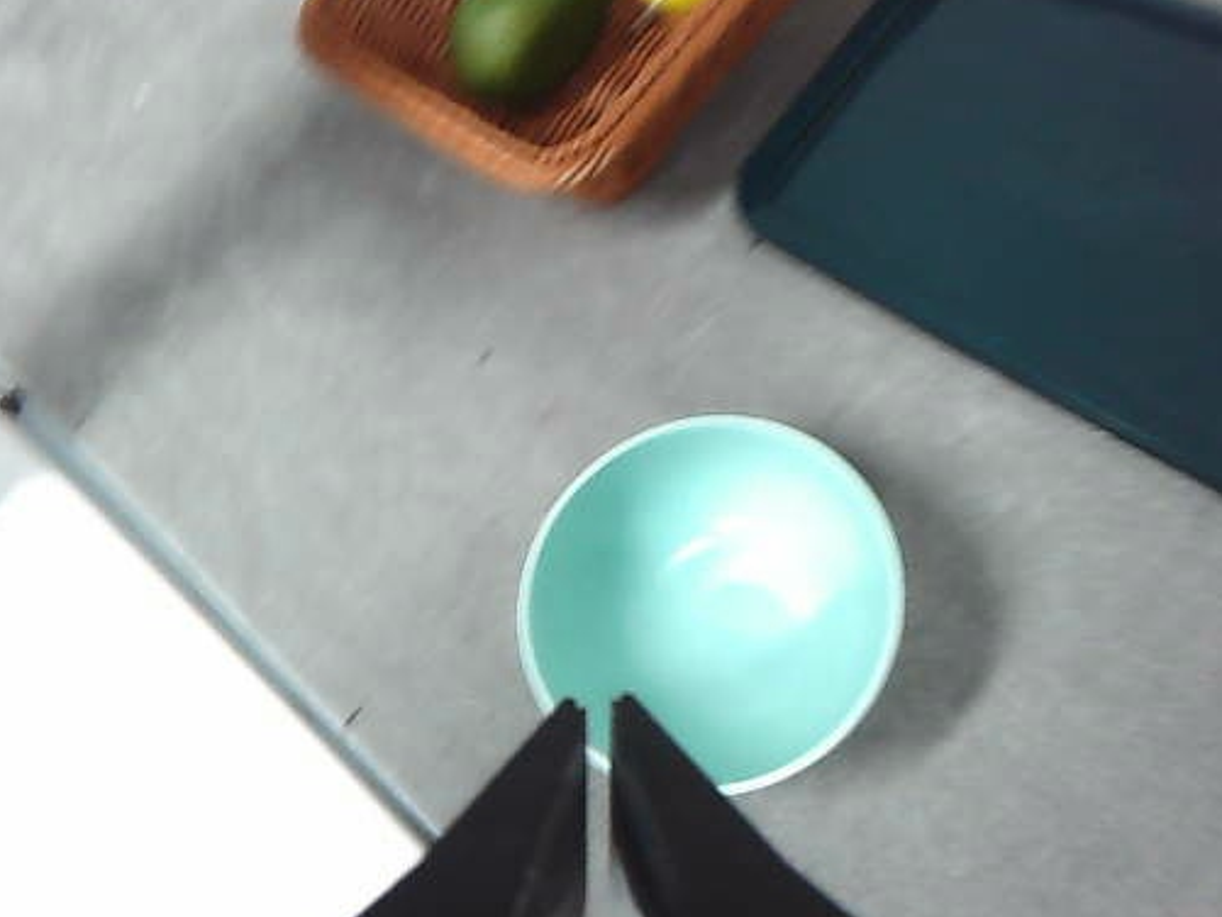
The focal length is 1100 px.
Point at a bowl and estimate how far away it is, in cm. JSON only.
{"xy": [715, 569], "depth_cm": 39.7}
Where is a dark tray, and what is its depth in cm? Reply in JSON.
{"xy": [1079, 169], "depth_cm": 40.7}
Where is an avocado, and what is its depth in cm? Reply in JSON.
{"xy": [532, 10], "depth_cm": 47.3}
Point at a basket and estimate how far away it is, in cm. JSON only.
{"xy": [374, 20], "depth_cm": 51.6}
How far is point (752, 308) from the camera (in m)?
0.434
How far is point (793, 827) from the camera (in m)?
0.359
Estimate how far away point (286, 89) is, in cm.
57.4
